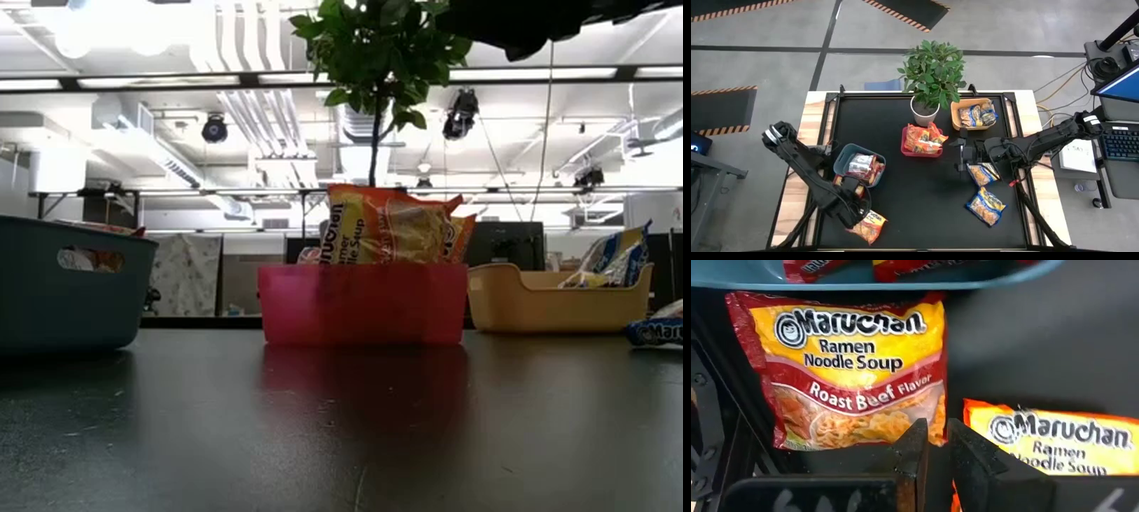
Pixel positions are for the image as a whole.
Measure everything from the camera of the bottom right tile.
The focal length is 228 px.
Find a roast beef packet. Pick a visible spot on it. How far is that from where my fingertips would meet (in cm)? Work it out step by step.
Where the fingertips would meet: pixel (937, 427), depth ≈ 11.0 cm
Roast beef packet: pixel (852, 371), depth ≈ 15.2 cm
Forward = object depth − fingertip depth = 15.2 − 11.0 = 4.2 cm
Right of the fingertips ≈ -5.3 cm
Down from the fingertips ≈ -3.0 cm
Total distance = √(forward² + right² + down²) = √(4.2² + (-5.3)² + (-3.0)²) = 7.4 cm
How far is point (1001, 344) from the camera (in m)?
0.178
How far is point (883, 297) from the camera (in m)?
0.160
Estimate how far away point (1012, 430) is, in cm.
16.2
